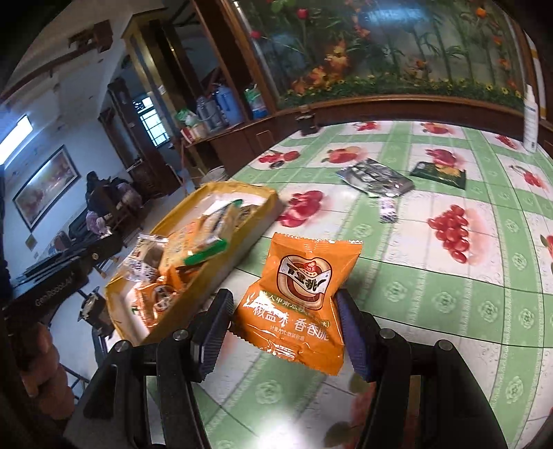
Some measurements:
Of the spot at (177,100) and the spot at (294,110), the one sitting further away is the spot at (177,100).
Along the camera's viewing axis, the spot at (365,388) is 4.6 in out.
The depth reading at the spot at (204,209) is 15.9 in.
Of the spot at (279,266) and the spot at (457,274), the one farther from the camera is the spot at (457,274).
